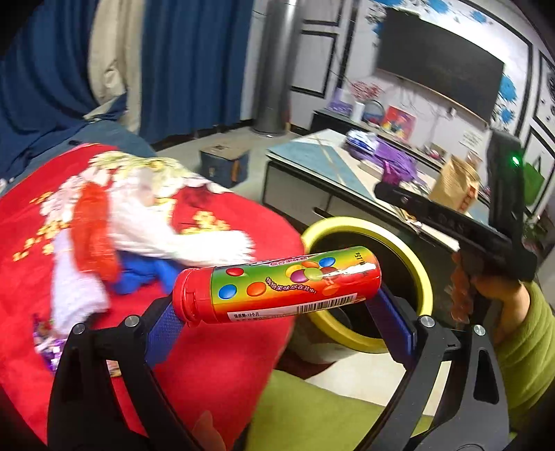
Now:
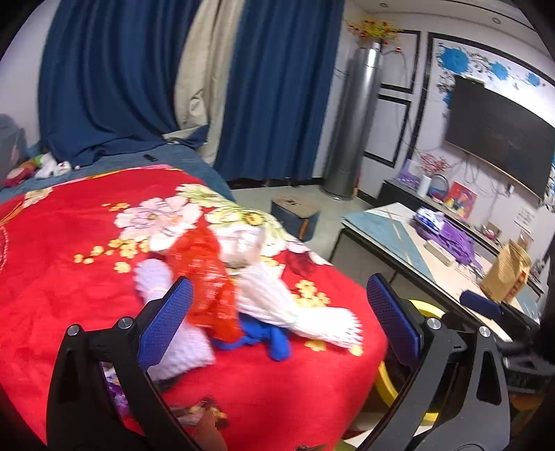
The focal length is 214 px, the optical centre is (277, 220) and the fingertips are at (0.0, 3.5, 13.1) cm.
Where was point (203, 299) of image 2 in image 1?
[80, 244]
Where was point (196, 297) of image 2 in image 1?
[76, 243]
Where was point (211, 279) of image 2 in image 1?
[84, 223]
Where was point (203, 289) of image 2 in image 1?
[79, 234]
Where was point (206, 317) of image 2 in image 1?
[87, 261]
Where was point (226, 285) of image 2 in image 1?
[97, 226]
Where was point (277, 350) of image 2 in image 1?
[166, 284]
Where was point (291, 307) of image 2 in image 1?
[167, 236]
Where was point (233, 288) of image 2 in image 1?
[106, 227]
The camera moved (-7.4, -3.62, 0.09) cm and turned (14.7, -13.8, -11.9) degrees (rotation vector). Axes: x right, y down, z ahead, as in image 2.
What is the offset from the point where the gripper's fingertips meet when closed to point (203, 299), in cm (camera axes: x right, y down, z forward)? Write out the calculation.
Same point in image 1: (80, 244)
Lens distortion: too large to triangulate
Depth by eye ≈ 14.2 cm
Right of the camera ≈ -5.4 cm
Down from the camera ≈ 5.7 cm
Offset = (right, down, depth) − fingertips = (-5.4, 5.7, 14.2) − (0.0, 3.5, 13.1) = (-5.4, 2.2, 1.1) cm
Between the fingers? no
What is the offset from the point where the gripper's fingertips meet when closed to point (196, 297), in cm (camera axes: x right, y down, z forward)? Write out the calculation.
Same point in image 1: (76, 243)
Lens distortion: too large to triangulate
Depth by eye ≈ 14.4 cm
Right of the camera ≈ -6.1 cm
Down from the camera ≈ 5.7 cm
Offset = (right, down, depth) − fingertips = (-6.1, 5.7, 14.4) − (0.0, 3.5, 13.1) = (-6.1, 2.2, 1.3) cm
Between the fingers? no
